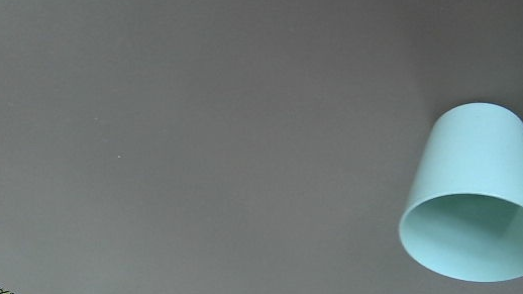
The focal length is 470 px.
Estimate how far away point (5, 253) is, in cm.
65.4
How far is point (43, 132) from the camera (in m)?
0.42
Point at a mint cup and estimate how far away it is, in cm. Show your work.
Location: (475, 224)
Edge pixels: (446, 113), (488, 280)
Apparent span = √((488 - 446)² + (280 - 113)²) = 172 px
True span ≈ 9.9 cm
Depth = focal length · true span / apparent span = 470 · 9.9 / 172 = 27.1 cm
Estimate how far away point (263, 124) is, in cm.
34.1
